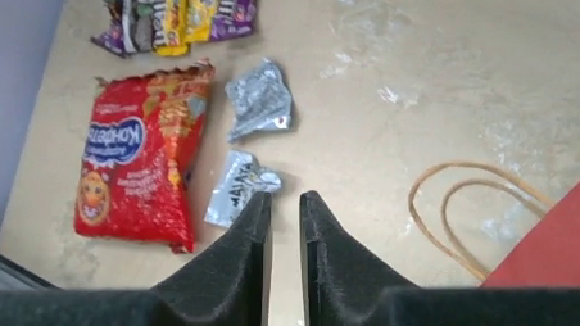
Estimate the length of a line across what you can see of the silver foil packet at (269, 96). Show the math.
Physical size ≈ 7.1 cm
Endpoints: (233, 104), (289, 92)
Size in pixels = √((289 − 233)² + (104 − 92)²) = 57 px
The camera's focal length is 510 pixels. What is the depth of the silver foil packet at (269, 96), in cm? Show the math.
Depth = focal length × physical size ÷ size in pixels = 510 × 7.1 ÷ 57 = 63.5 cm
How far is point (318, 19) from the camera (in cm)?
59.2
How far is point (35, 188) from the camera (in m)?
0.810
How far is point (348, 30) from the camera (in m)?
0.570
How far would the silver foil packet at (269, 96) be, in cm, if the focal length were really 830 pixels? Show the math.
Depth = focal length × physical size ÷ size in pixels = 830 × 7.1 ÷ 57 = 103.4 cm
